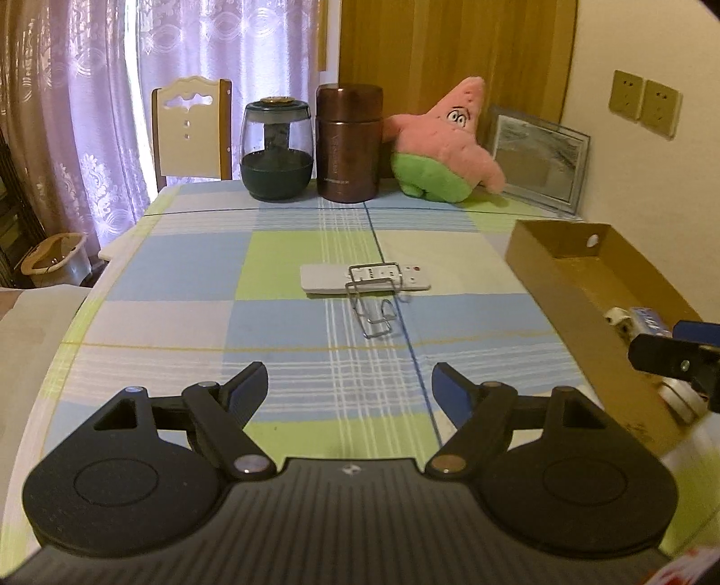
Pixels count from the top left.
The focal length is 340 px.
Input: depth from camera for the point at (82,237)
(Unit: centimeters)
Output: Close to 133.7 centimeters.
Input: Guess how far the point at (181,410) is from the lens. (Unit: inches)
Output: 3.3 inches.
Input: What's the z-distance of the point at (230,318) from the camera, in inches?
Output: 13.0 inches or so.
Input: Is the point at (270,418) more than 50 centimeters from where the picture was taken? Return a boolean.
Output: False
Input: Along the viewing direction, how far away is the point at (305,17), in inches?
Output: The point at (305,17) sits about 40.2 inches away.
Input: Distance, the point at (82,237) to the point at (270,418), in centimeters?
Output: Looks like 177.2 centimeters.
